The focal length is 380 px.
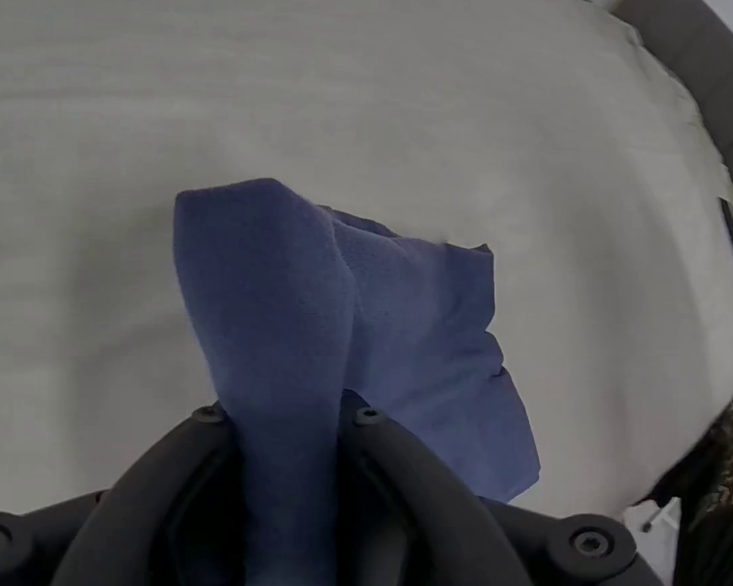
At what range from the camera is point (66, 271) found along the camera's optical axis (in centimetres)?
17.6

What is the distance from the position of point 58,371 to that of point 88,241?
8.2 centimetres

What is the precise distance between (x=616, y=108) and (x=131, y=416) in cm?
76.6

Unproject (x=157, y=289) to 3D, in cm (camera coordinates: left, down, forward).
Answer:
(12.0, 0.1, 19.7)

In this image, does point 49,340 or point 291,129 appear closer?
point 49,340

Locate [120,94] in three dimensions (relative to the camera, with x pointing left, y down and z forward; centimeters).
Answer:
(18.3, -14.7, 21.6)

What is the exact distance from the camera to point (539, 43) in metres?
0.500

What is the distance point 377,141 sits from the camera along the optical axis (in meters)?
0.290

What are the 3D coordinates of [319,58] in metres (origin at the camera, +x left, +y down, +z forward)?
(0.036, -0.211, 0.298)

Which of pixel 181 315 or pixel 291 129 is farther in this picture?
pixel 291 129

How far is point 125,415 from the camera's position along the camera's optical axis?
0.565 feet

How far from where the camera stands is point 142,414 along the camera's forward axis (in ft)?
0.579

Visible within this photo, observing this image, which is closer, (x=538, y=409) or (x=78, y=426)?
(x=78, y=426)

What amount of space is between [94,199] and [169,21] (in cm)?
20.1

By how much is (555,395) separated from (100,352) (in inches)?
12.69

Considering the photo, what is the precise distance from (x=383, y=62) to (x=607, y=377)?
0.372 meters

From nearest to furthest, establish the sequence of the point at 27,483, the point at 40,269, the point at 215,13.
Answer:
the point at 27,483 < the point at 40,269 < the point at 215,13

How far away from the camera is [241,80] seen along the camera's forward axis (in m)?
0.260

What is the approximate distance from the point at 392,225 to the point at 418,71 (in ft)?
0.629

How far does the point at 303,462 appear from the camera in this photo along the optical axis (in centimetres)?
9.2

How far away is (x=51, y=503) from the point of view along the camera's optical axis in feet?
0.458

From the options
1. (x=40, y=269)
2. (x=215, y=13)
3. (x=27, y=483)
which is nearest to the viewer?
(x=27, y=483)

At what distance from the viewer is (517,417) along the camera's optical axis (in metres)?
0.253
